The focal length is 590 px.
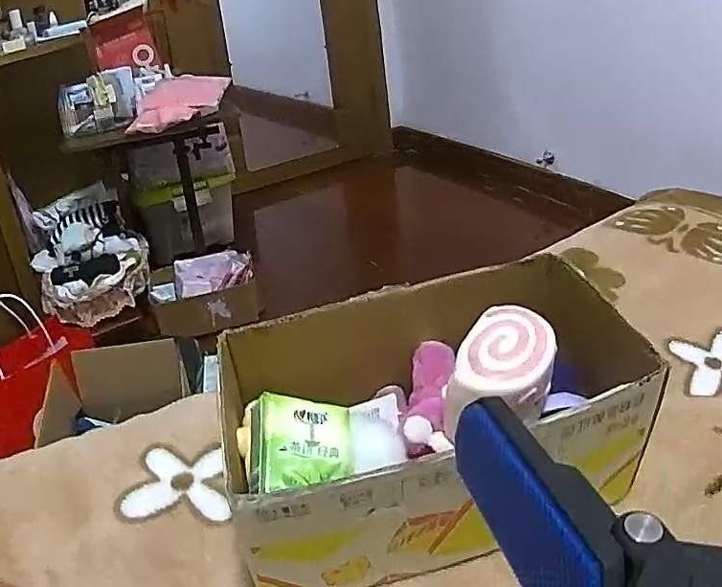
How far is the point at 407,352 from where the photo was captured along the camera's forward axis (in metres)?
0.412

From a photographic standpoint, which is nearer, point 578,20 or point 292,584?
point 292,584

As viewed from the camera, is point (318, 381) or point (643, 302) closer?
point (318, 381)

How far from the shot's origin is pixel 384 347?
0.404m

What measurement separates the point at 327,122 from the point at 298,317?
1.962 m

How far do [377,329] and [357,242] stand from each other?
1373 millimetres

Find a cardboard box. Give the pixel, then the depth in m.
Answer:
[446, 528], 0.303 m

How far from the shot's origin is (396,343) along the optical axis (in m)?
0.406

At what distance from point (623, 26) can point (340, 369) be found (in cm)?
145.1

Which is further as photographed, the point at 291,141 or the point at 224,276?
the point at 291,141

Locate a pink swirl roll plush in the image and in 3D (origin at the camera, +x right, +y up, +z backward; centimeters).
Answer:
[507,365], at (8.1, -3.9, -31.5)

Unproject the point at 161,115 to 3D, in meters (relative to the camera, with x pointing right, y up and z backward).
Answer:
(-0.384, 0.350, -1.072)

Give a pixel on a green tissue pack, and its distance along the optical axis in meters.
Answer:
(299, 456), 0.296 meters

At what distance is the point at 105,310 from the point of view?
45.84 inches

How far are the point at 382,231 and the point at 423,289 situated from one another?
1.443m

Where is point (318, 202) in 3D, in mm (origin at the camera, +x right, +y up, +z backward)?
(-145, 313, -2026)

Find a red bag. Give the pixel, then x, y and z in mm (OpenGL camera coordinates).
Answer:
(11, 376), at (-492, -132, -739)

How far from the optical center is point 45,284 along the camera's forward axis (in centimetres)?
114.7

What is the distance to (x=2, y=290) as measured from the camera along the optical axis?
3.829 feet

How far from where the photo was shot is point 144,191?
147.9cm

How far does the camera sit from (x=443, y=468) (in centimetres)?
27.2
